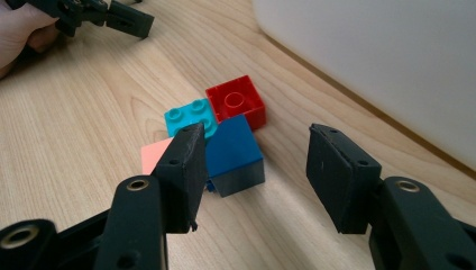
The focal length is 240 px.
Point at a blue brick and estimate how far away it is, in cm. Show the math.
Pixel: (195, 113)
Endpoints: (167, 131), (213, 116)
Apparent size = √((213 - 167)² + (131 - 116)²) = 48 px
True size ≈ 3.1 cm
Distance from the camera = focal length × true size / apparent size = 240 × 3.1 / 48 = 15.5 cm
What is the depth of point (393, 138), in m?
0.152
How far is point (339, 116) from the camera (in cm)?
16.7
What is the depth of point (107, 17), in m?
0.217
